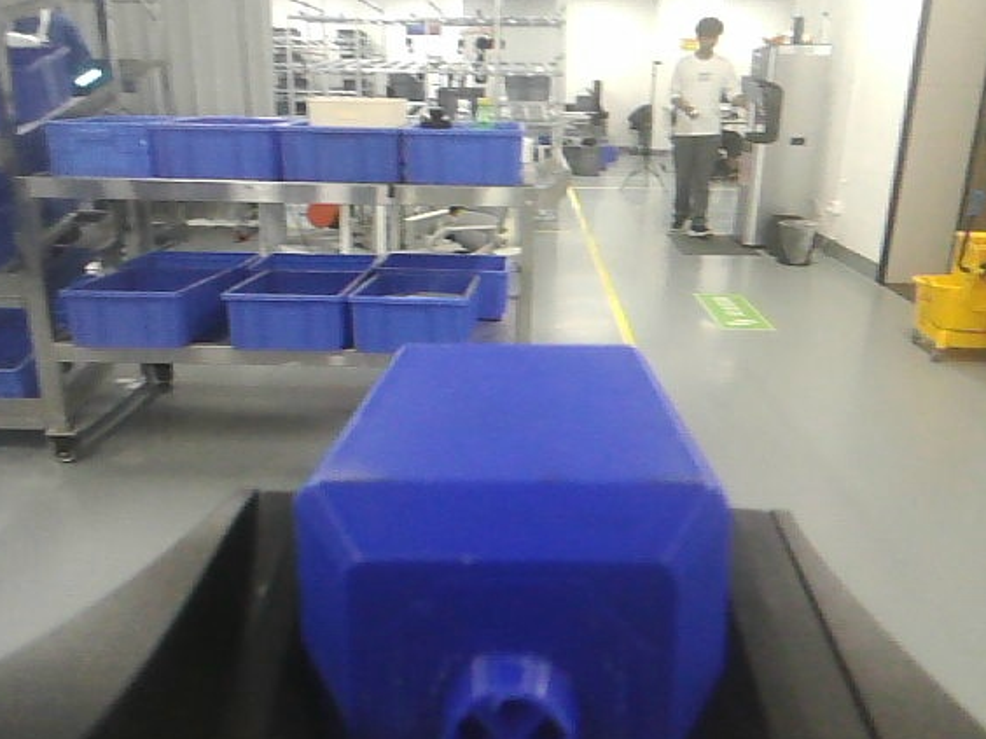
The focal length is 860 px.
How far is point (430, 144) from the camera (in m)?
2.37
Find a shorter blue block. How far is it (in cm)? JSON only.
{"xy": [513, 517], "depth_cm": 7.9}
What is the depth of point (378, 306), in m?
2.37
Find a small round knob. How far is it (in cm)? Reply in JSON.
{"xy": [513, 727], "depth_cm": 7.5}
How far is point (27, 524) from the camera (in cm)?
226.1
